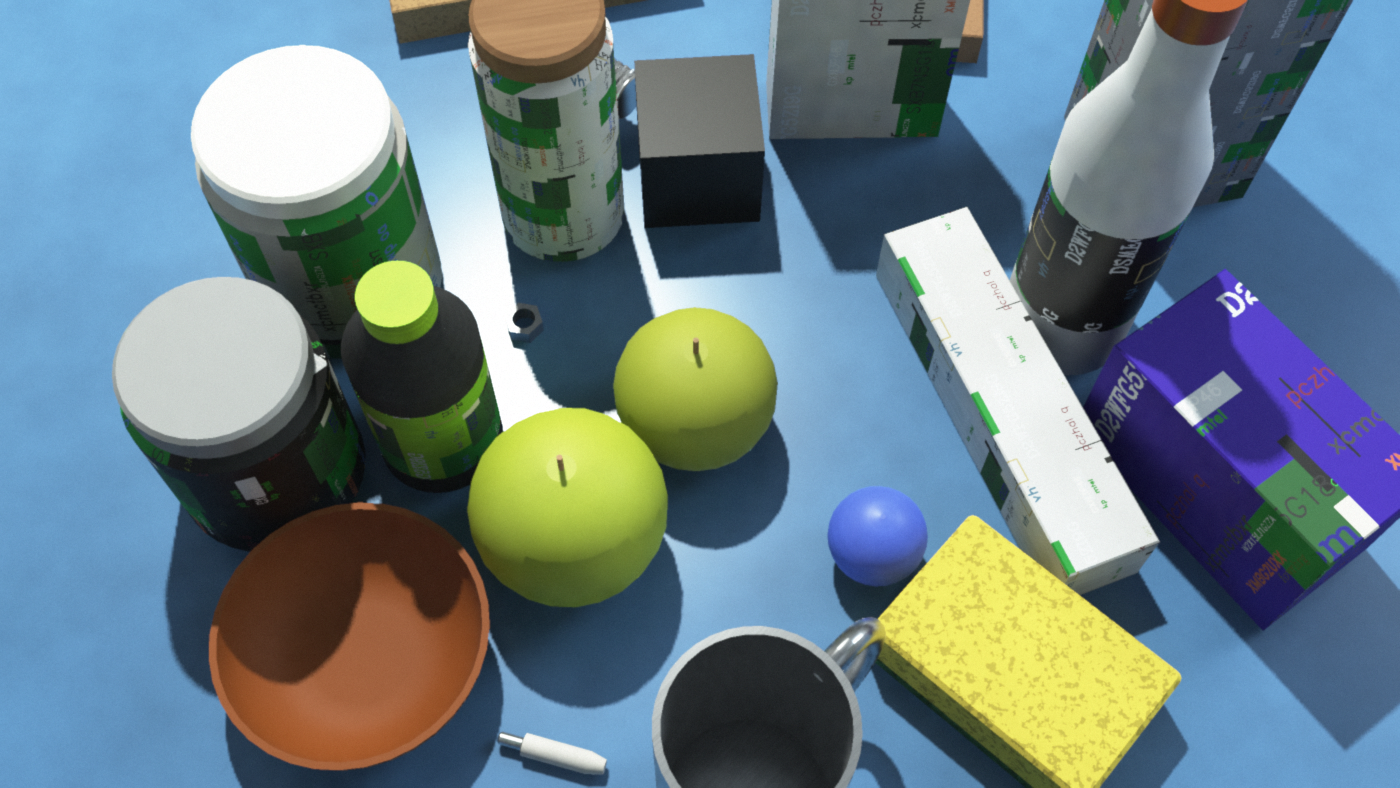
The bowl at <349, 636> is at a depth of 0.640m.
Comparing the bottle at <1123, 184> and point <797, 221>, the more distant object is point <797, 221>.
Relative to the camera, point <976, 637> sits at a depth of 0.612m.
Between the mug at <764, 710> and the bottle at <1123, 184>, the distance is 0.253m.
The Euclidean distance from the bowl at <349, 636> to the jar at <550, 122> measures 0.235m.
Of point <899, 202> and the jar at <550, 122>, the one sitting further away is point <899, 202>.
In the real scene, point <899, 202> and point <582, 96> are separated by 0.197m, point to point.
